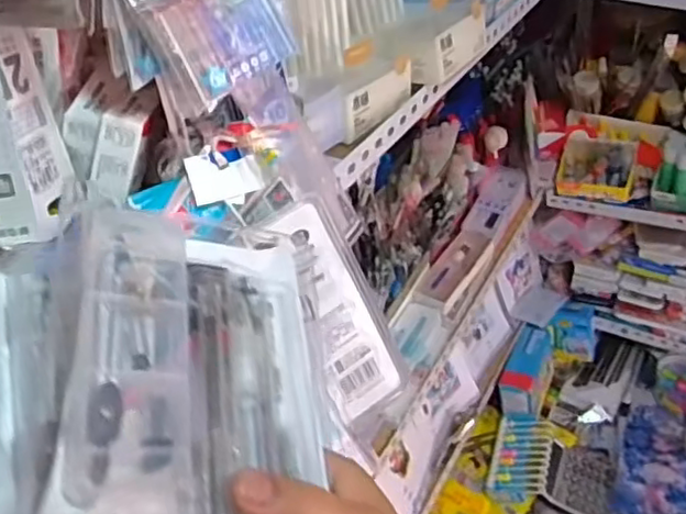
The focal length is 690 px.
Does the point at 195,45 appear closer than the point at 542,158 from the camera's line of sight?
Yes

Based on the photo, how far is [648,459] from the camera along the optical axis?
1.245 m

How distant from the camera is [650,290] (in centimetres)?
134.5

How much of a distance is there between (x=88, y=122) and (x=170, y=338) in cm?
17.0

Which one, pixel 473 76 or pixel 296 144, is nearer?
pixel 296 144

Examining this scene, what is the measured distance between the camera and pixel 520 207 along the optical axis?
122.5 cm

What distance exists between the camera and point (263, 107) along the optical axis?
461 millimetres

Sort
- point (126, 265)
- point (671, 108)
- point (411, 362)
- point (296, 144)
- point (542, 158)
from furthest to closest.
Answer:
point (542, 158) > point (671, 108) > point (411, 362) > point (296, 144) > point (126, 265)

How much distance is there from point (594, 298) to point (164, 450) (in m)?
1.259

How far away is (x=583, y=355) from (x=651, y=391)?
146mm

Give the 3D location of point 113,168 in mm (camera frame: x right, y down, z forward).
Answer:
(-135, -54, 424)

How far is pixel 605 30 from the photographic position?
3.912 ft

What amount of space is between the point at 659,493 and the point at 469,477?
33.0 cm

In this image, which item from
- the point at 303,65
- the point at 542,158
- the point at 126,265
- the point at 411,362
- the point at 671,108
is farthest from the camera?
the point at 542,158

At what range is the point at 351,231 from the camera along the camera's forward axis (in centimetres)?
56.5

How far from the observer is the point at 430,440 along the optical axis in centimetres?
120.4

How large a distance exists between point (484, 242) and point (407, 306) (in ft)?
0.672

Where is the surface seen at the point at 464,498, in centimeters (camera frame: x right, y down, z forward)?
(21.4, 41.5, 121.7)

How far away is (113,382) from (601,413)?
1.223 metres

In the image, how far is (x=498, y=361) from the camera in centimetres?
135.3

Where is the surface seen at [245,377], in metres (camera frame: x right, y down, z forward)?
(-0.044, 0.055, 0.334)

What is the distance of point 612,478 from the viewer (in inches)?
48.80
